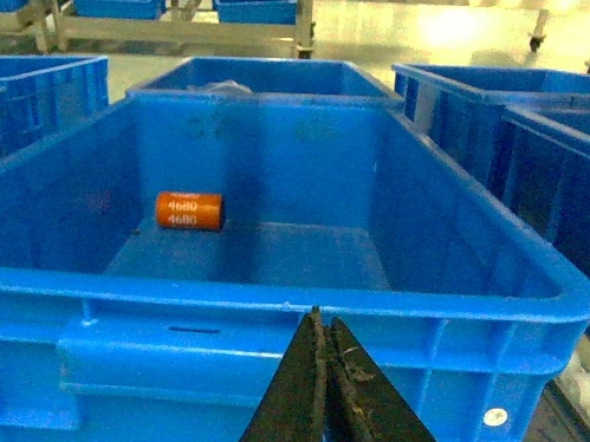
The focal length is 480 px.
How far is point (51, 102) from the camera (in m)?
0.77
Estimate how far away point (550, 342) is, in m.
0.19
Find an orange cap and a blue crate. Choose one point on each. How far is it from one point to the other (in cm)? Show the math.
Orange cap: pixel (179, 210), depth ≈ 56.4 cm
Blue crate: pixel (455, 104), depth ≈ 68.5 cm
Offset across the image ≈ 41.0 cm
Depth offset = 68.5 − 56.4 = 12.1 cm
Straight-line distance = √(offset across the image² + depth offset²) = √(41.0² + 12.1²) = 42.7 cm
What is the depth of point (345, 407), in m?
0.08
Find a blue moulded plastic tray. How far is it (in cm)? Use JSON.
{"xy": [56, 329], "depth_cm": 19.1}
